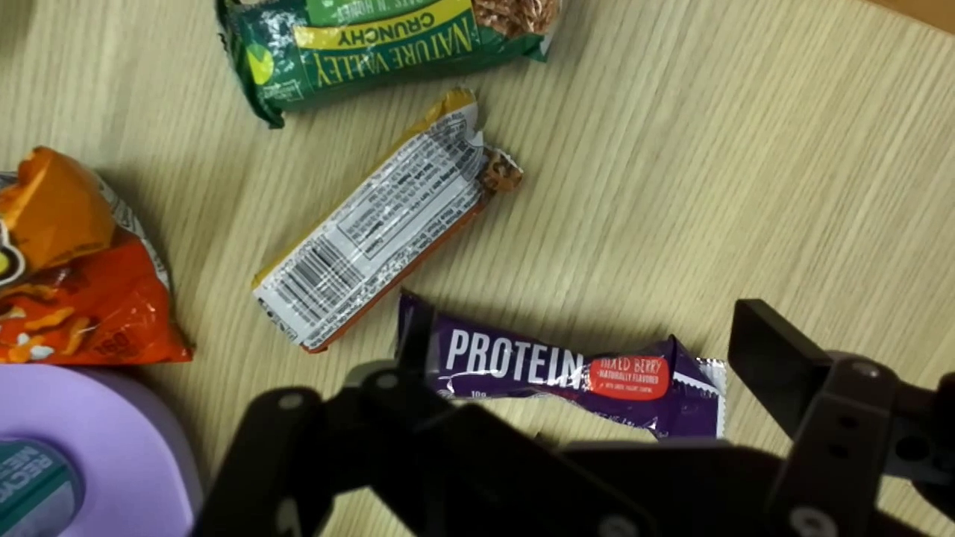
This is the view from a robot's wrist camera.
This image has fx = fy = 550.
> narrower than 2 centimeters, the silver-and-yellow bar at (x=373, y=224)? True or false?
false
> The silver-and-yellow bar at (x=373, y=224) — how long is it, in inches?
4.6 inches end to end.
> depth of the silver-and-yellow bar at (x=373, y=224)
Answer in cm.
The silver-and-yellow bar at (x=373, y=224) sits about 21.4 centimeters away.
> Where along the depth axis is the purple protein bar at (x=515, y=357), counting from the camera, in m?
About 0.225 meters.
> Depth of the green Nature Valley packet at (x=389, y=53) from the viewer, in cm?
20.1 centimeters or so.
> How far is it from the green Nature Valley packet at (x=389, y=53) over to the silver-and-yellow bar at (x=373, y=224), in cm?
~6.4 centimeters
